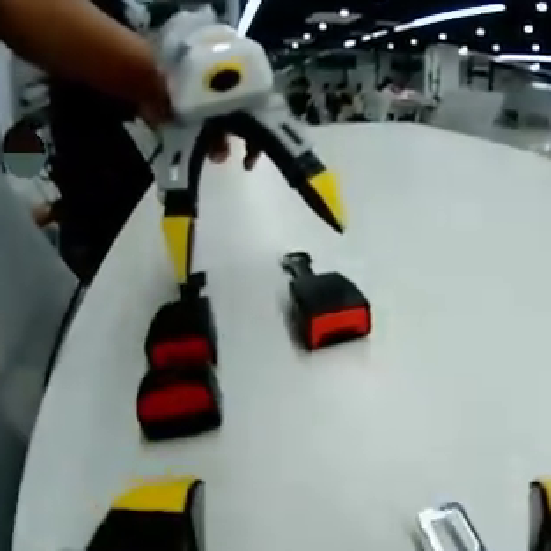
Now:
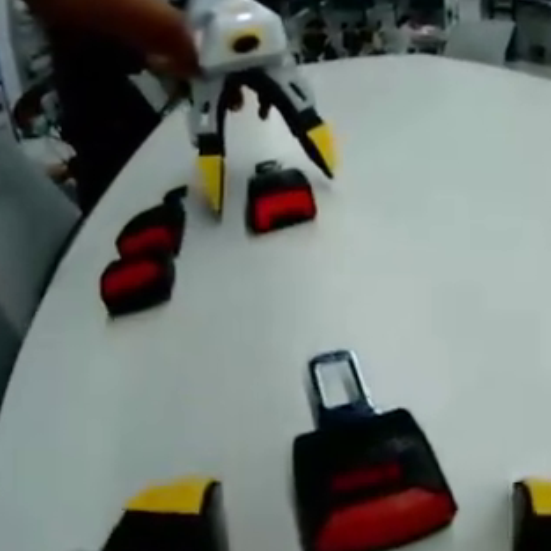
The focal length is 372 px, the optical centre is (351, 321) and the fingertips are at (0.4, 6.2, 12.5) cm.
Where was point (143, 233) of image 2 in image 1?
[178, 341]
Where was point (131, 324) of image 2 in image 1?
[172, 450]
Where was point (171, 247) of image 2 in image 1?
[208, 358]
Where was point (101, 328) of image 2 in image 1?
[132, 446]
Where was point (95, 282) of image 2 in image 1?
[132, 399]
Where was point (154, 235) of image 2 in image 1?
[191, 346]
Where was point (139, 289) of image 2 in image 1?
[185, 415]
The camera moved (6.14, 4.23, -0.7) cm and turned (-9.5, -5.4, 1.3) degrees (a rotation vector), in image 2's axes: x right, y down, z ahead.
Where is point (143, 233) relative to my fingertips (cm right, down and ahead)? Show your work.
Same point in image 1: (178, 341)
Lens distortion: too large to triangulate
Depth by eye ≈ 24.0 cm
Right of the camera ≈ -15.4 cm
Down from the camera ≈ -6.6 cm
Offset = (right, down, depth) - fingertips = (-15.4, -6.6, 24.0) - (0.4, 6.2, 12.5) = (-15.8, -12.8, 11.5) cm
Would the fingertips close on that exact spot? no
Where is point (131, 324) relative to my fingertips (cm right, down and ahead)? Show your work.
Same point in image 1: (172, 450)
Lens distortion: too large to triangulate
Depth by eye ≈ 21.1 cm
Right of the camera ≈ -14.3 cm
Down from the camera ≈ 0.2 cm
Offset = (right, down, depth) - fingertips = (-14.3, 0.2, 21.1) - (0.4, 6.2, 12.5) = (-14.7, -6.0, 8.6) cm
Would the fingertips close on that exact spot? no
